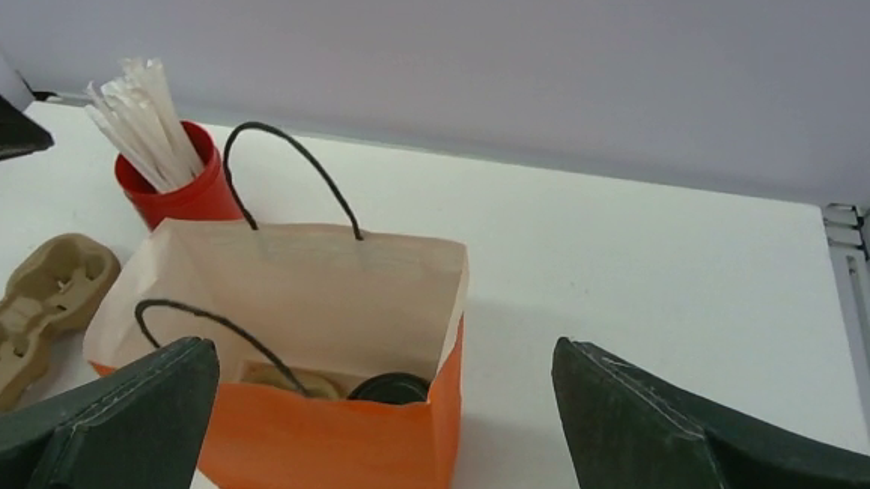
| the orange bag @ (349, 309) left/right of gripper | Left |
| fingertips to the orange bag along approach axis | 18.0 centimeters |
